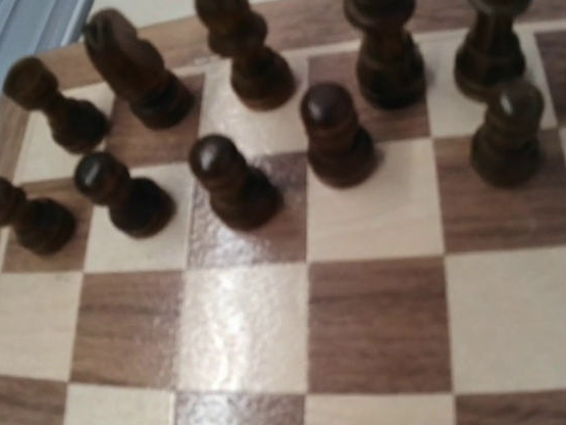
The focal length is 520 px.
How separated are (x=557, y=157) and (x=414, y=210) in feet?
0.119

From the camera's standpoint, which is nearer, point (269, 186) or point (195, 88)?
point (269, 186)

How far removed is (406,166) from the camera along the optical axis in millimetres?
122

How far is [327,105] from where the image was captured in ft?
0.333

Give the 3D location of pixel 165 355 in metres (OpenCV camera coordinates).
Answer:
(-0.028, 0.034, 0.119)

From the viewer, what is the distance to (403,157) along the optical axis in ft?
0.403

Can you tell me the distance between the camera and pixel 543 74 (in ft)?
0.399

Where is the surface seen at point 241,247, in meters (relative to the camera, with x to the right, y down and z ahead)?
(-0.010, 0.008, 0.125)

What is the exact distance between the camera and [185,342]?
11.9 centimetres

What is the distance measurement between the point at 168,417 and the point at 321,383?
36 mm

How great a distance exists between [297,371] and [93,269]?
6.2cm

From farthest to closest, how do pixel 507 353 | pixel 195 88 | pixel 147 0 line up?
1. pixel 147 0
2. pixel 195 88
3. pixel 507 353

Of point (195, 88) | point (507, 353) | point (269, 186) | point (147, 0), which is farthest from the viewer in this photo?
point (147, 0)

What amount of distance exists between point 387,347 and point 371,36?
67 millimetres

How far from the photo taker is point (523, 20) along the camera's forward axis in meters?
0.129

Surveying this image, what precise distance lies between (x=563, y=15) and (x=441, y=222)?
0.069 metres

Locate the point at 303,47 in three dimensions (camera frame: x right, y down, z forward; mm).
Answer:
(6, -46, 143)

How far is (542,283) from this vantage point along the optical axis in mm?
104

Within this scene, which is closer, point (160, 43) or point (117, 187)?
point (117, 187)

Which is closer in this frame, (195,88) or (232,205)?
(232,205)

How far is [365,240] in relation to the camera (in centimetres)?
11.7

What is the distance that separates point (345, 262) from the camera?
117mm

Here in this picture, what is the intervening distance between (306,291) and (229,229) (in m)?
0.025
